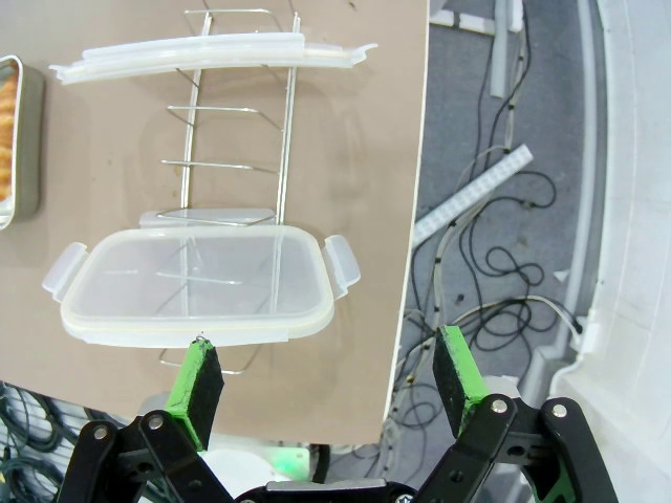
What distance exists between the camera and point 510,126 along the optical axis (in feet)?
3.904

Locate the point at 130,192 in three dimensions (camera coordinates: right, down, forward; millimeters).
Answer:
(-199, -66, 332)

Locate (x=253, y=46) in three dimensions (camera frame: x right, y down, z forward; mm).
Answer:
(-40, -104, 164)

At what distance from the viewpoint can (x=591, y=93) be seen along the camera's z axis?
1.129 metres

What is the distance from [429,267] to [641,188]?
819 mm

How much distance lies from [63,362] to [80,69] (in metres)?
0.363

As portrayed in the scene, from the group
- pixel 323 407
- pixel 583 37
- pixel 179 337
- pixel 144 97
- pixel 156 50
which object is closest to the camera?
pixel 156 50

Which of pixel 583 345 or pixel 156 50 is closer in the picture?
pixel 156 50

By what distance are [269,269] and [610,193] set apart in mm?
1391

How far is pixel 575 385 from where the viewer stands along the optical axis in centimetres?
118.5

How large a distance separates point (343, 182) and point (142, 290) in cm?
19.3

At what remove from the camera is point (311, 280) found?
0.852 feet

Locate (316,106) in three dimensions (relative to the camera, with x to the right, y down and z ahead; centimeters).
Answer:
(-1.7, -13.6, 32.1)

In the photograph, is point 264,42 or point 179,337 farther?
point 179,337

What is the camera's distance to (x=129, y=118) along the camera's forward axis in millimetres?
317

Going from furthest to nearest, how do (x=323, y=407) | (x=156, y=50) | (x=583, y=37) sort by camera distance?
(x=583, y=37), (x=323, y=407), (x=156, y=50)

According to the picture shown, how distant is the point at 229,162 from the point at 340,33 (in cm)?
15.8

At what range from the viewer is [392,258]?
0.351m

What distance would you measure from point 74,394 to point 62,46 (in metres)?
0.414

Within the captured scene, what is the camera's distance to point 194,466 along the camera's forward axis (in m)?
0.072

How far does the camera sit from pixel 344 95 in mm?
320

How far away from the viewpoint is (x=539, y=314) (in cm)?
132.5

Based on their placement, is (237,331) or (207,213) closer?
(237,331)
